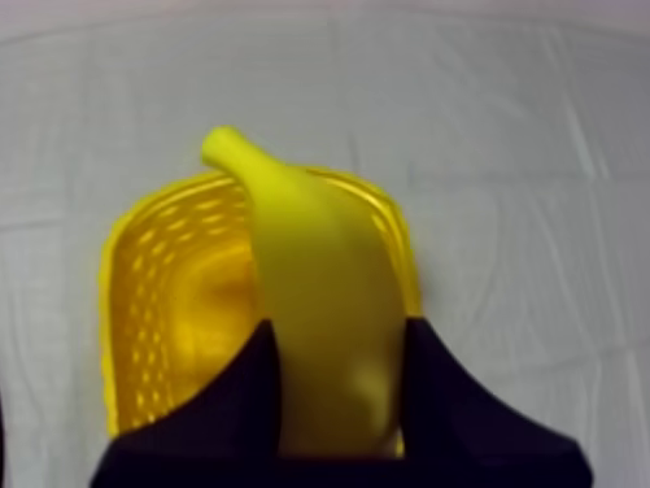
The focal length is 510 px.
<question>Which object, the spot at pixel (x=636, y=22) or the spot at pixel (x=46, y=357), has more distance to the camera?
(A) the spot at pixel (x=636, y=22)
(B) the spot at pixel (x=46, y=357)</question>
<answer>A</answer>
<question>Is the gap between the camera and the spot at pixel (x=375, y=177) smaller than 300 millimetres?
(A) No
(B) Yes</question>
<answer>A</answer>
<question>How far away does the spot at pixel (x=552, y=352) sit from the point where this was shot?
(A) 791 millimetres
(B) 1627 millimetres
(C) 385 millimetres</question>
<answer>C</answer>
